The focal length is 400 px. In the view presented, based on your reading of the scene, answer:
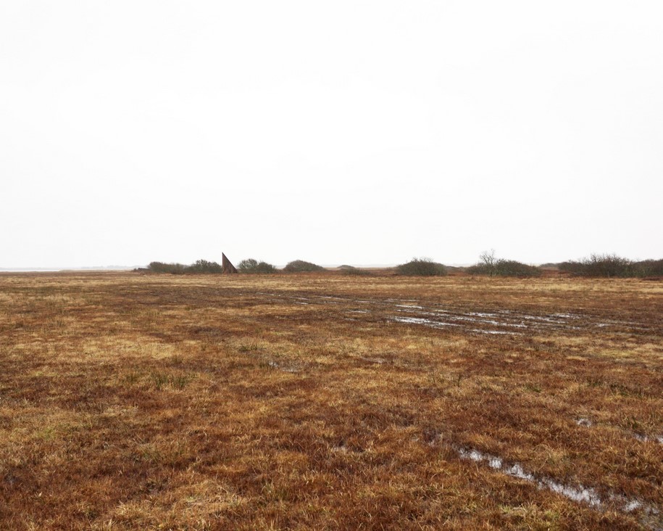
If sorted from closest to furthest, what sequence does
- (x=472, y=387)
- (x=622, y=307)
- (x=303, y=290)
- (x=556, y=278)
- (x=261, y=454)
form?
(x=261, y=454) → (x=472, y=387) → (x=622, y=307) → (x=303, y=290) → (x=556, y=278)

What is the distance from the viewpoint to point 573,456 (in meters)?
5.93

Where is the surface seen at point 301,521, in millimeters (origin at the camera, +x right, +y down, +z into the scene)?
(-343, 2884, 4457)

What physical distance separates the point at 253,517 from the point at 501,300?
28.6 m

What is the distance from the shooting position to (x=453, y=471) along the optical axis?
18.0 feet

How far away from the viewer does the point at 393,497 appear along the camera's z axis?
192 inches

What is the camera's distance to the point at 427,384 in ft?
31.7

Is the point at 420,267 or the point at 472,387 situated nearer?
the point at 472,387

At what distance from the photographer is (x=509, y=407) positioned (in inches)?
317

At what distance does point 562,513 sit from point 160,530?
4.53m

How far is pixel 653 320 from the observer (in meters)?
19.1

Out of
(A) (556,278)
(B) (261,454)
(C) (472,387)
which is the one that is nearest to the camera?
(B) (261,454)

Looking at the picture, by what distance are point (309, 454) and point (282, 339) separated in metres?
9.79

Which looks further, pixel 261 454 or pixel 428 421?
pixel 428 421

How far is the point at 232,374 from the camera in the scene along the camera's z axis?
10742 mm

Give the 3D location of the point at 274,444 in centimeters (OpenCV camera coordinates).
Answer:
(-92, 291, 646)

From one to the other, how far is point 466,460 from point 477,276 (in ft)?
198

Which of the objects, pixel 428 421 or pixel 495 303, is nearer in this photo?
pixel 428 421

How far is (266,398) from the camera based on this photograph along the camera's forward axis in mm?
8805

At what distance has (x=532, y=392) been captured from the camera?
9.05 metres

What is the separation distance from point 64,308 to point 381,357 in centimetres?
2203

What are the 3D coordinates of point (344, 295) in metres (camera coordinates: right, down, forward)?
(1.17, 2.69, 35.47)

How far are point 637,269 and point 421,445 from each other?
6021 cm
